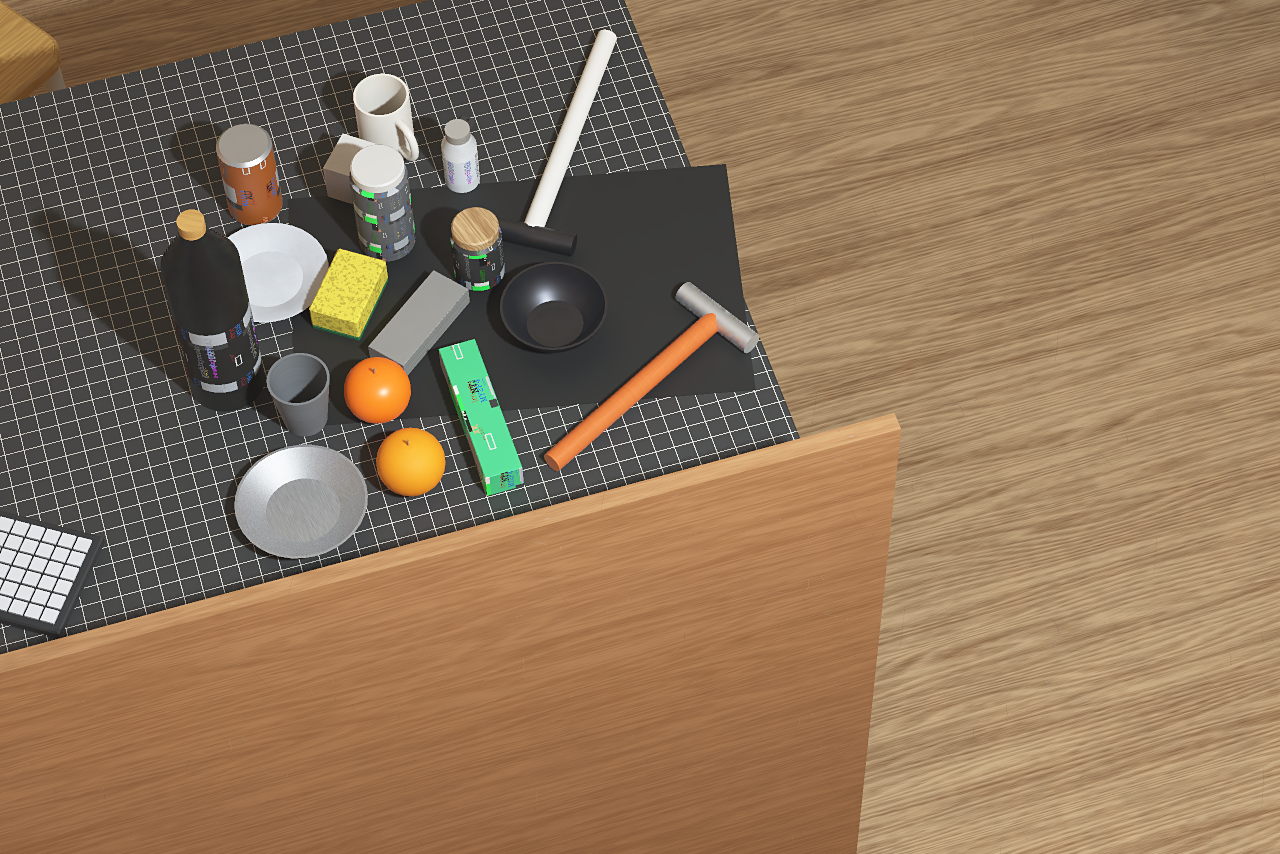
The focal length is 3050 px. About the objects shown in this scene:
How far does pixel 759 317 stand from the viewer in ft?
15.237

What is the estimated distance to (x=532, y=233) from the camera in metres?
3.632

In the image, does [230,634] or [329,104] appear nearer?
[230,634]

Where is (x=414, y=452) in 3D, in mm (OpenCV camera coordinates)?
(-253, 29, 3415)

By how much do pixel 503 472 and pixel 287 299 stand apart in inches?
14.83

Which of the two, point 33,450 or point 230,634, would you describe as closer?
point 230,634

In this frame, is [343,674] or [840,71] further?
[840,71]

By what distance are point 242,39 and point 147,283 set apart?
4.604ft

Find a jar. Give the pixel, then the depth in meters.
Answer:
[477,249], 3.547 meters

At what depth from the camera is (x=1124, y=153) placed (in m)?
4.804

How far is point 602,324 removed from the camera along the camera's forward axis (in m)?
3.590

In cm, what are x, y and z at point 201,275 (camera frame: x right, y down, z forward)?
(-47.9, -16.5, 332.6)

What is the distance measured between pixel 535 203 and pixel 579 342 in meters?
0.223

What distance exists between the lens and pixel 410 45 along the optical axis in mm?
3827

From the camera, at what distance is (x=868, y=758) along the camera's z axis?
423.7 cm

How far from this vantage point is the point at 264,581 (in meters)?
3.409

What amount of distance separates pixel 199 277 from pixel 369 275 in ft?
1.003

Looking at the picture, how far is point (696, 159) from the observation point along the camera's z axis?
481.1 centimetres

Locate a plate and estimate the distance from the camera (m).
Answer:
(279, 269), 3.636 m
